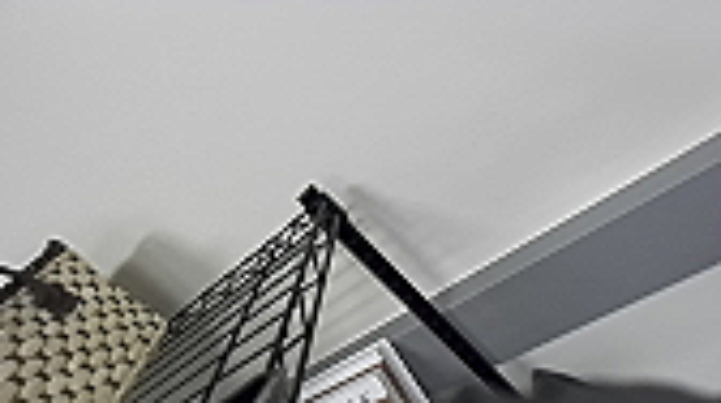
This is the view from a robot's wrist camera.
The spot at x=195, y=92 lies at roughly 428 millimetres from the camera.
In this photo, of the spot at x=143, y=237 and the spot at x=577, y=242, the one closer to the camera is the spot at x=577, y=242.
The basket @ x=66, y=332 appears at a camera distance of 390 millimetres.
From where the picture was taken, the spot at x=216, y=23 is about 386 millimetres away.
The Euclidean distance from the spot at x=143, y=237 to the basket @ x=66, y=332 measures 166 millimetres.
